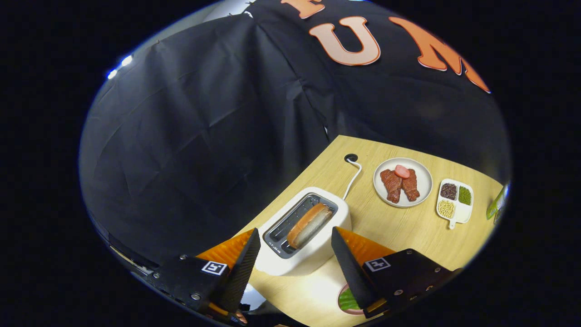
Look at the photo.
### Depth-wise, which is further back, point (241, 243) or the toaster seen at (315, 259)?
the toaster seen at (315, 259)

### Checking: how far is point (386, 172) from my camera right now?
about 434mm

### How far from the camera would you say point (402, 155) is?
about 483mm

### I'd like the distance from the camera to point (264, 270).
about 194mm

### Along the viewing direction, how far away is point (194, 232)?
about 636mm

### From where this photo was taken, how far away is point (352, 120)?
about 864mm

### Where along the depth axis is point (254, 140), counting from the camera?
about 795mm

